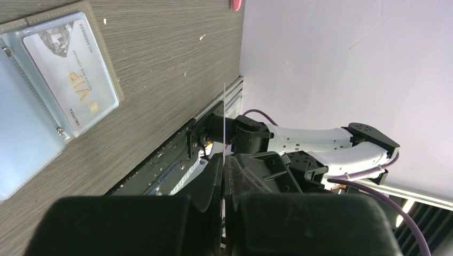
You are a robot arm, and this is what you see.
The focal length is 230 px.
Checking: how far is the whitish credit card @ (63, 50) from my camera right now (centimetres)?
around 18.5 cm
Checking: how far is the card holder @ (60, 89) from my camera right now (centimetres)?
around 18.8 cm
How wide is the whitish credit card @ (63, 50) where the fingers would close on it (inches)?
around 2.1 in
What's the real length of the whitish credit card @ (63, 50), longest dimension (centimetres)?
around 8.8 cm
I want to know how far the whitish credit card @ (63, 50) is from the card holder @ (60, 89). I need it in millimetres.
around 32 mm
